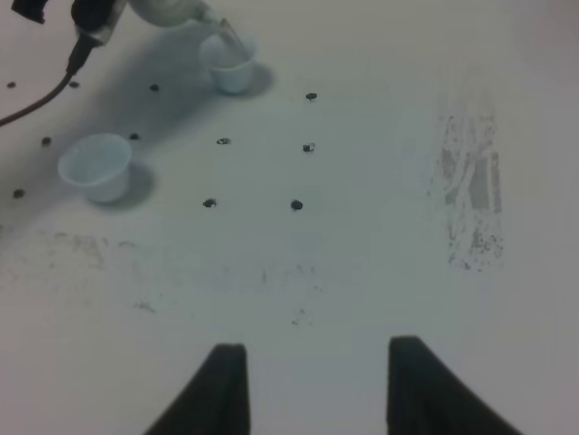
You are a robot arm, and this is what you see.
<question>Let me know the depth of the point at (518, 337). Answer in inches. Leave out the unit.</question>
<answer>15.0</answer>
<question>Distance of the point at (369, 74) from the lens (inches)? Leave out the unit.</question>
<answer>22.6</answer>
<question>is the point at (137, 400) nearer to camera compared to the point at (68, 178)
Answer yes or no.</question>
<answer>yes</answer>
